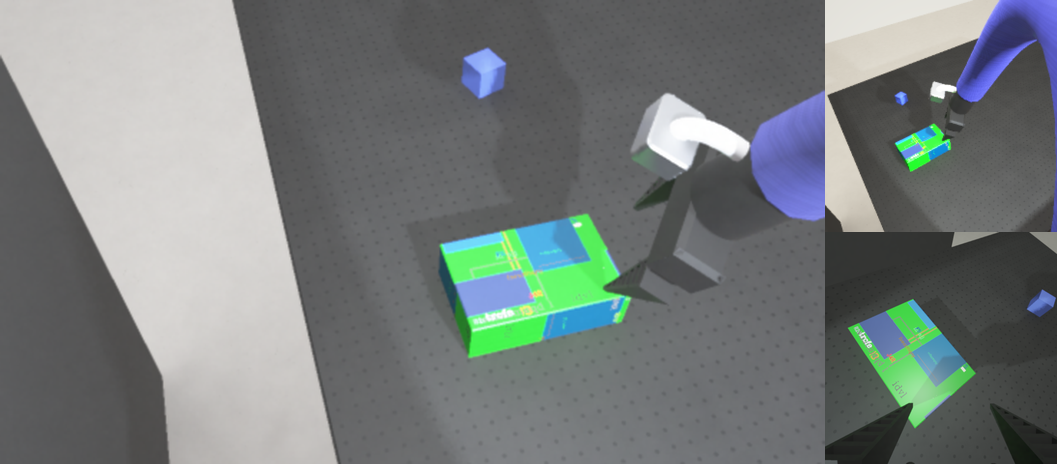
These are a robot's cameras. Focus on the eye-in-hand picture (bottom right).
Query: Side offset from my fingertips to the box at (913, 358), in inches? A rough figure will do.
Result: 2 in left
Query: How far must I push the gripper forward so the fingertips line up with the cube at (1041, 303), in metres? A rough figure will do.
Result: about 0.15 m
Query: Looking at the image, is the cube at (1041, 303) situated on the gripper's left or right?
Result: right
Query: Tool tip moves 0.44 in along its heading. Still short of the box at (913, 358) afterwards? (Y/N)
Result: Y
